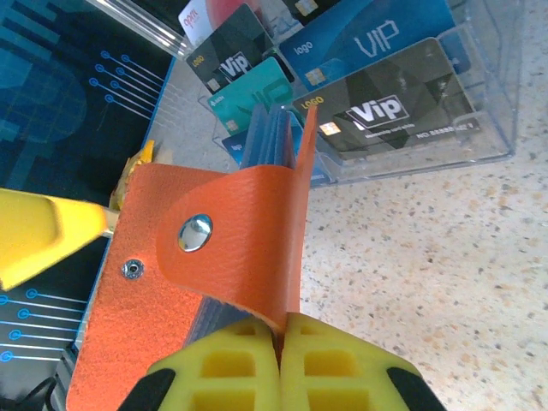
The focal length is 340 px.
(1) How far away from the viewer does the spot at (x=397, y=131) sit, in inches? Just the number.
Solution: 7.0
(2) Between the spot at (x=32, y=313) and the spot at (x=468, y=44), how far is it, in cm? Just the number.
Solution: 77.1
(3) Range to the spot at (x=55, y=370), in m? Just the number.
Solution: 0.635
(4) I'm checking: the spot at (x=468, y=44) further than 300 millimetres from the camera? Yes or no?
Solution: No.
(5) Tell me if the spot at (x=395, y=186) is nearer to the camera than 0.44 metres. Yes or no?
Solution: Yes.
